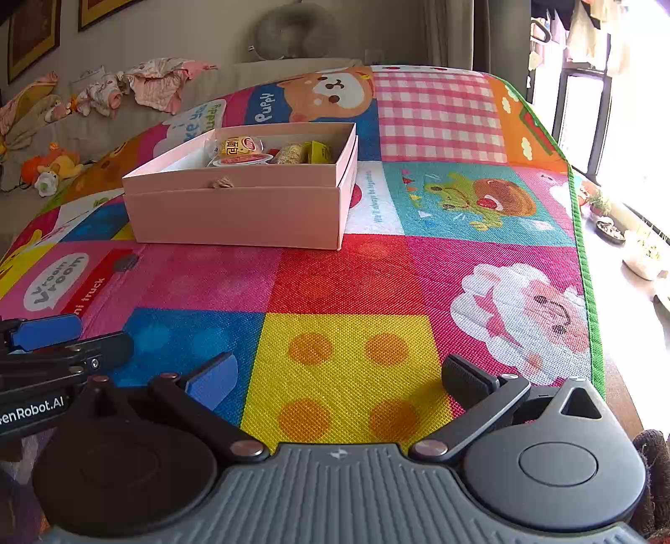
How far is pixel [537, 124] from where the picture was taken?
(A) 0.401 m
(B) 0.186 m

A

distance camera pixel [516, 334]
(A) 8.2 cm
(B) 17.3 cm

B

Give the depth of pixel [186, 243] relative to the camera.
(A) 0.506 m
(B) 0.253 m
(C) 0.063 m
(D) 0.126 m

B

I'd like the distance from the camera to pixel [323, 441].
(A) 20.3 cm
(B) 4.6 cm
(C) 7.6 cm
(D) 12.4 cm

D

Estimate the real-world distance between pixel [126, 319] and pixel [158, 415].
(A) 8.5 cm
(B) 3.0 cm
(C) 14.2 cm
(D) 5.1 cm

C

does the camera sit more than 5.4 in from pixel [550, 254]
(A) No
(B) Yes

B

